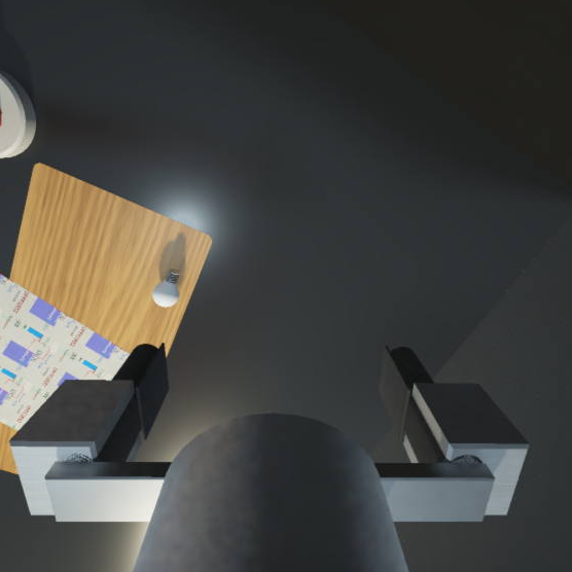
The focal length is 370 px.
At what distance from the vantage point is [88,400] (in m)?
0.12

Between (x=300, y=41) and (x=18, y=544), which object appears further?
(x=18, y=544)

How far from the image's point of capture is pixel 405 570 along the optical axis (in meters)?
0.07

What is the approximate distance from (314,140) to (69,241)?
1.016 ft

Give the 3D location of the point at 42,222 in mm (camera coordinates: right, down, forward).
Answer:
(-284, -74, 432)

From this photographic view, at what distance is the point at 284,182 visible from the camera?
422 mm

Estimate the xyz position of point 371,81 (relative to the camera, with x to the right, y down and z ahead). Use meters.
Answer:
(0.091, -0.214, 0.388)

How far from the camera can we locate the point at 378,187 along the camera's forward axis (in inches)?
16.77

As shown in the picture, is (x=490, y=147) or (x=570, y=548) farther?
(x=570, y=548)

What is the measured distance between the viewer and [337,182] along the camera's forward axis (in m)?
0.42

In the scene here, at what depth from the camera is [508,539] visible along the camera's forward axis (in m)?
1.94

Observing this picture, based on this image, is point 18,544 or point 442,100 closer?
point 442,100

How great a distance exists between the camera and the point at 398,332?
0.49 meters

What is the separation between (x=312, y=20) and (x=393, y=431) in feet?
5.47

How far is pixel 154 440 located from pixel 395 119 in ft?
1.76

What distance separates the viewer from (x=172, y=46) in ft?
1.22

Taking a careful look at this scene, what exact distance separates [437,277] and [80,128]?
447 millimetres
